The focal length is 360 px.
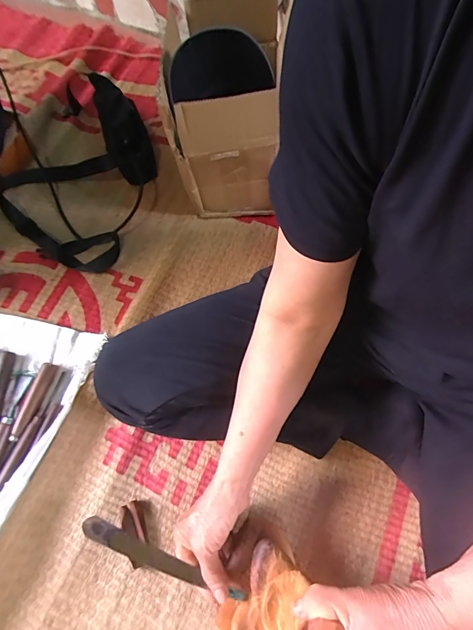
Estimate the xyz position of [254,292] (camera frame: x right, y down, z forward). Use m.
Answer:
(0.023, -0.029, 0.463)

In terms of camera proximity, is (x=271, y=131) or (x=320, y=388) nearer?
(x=320, y=388)

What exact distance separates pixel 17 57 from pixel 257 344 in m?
0.824

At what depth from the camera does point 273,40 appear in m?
0.572

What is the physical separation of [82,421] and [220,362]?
0.792 ft

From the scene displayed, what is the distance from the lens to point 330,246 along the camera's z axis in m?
0.264

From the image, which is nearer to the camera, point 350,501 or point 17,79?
point 350,501

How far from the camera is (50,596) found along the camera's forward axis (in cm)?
43.9

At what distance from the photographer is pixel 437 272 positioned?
0.221 metres

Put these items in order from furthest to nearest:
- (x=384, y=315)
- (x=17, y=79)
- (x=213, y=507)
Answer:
(x=17, y=79), (x=213, y=507), (x=384, y=315)

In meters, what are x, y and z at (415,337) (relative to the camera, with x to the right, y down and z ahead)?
(0.160, 0.020, 0.324)

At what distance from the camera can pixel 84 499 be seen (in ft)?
1.580

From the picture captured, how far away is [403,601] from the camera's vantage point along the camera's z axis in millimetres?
296

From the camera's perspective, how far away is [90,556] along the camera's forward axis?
45.7 cm

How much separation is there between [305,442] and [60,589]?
1.146 feet

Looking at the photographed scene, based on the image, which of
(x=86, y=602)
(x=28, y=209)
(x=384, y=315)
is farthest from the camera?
(x=28, y=209)

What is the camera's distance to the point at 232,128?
477mm

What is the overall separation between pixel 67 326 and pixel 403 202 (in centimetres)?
51.9

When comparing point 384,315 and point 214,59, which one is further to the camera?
point 214,59

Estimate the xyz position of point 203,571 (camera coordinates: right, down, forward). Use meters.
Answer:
(-0.036, 0.272, 0.385)

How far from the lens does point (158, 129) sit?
2.360ft

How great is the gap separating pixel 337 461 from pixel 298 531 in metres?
0.101

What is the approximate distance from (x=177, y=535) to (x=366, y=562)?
0.241 metres
